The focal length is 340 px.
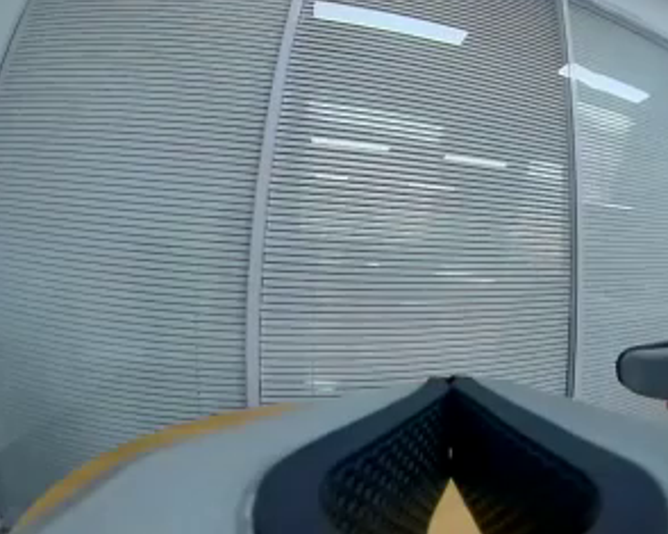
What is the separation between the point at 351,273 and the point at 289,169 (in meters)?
0.357

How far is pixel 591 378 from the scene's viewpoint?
1.047m

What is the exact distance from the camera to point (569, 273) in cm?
104.1

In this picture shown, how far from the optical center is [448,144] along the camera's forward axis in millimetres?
1023

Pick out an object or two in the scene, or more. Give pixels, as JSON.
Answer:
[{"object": "table", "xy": [207, 426]}]

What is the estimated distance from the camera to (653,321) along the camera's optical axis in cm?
104.4

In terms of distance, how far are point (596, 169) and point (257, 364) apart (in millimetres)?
1382

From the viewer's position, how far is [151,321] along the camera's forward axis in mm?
1040

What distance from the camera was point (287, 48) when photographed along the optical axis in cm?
100.1

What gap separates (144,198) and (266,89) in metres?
0.485

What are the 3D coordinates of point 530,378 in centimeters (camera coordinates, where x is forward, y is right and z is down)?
(105.3, 65.3, 41.9)

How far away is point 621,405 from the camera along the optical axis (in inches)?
41.47

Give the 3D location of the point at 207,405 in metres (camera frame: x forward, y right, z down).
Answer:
(1.051, -0.385, 0.407)

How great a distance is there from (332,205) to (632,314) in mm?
1255

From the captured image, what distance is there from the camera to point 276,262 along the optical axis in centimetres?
103.4
